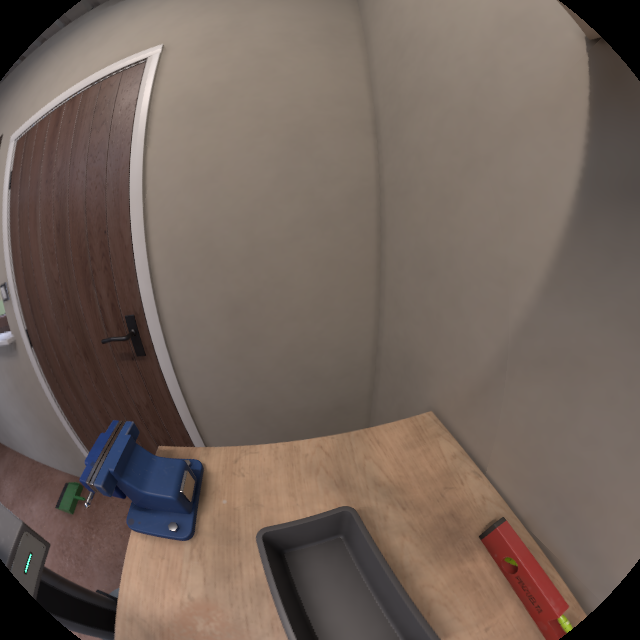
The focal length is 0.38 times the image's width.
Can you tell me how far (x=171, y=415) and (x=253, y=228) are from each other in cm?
75.2

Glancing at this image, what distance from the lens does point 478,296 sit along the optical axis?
34.0 cm

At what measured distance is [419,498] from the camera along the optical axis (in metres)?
0.290

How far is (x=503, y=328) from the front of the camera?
290 millimetres

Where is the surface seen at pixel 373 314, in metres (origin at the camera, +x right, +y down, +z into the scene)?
(0.174, -0.018, 0.769)

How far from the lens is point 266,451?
0.408m

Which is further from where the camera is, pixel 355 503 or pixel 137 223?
pixel 137 223

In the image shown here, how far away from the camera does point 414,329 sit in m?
0.562

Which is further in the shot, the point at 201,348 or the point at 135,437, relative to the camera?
the point at 201,348

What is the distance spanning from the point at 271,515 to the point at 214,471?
0.141 metres

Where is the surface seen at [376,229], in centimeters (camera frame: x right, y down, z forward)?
(17.0, -27.2, 67.5)

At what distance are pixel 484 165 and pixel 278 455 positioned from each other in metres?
0.616

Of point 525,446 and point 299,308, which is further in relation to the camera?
point 299,308

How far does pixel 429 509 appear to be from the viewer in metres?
0.266

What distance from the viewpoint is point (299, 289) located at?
2.281 ft

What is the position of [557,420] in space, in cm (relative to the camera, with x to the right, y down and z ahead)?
(30.7, 13.0, 18.2)

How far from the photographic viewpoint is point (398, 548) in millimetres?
214

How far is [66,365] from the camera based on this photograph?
59.4cm

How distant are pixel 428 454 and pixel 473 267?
0.348m

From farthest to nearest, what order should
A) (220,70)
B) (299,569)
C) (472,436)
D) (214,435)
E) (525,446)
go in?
(214,435) > (220,70) > (472,436) > (525,446) > (299,569)

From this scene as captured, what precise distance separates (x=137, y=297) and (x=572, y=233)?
0.969 meters

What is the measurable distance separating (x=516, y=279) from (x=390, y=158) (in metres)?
0.478

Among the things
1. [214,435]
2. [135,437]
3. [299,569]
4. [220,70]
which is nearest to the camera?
[299,569]
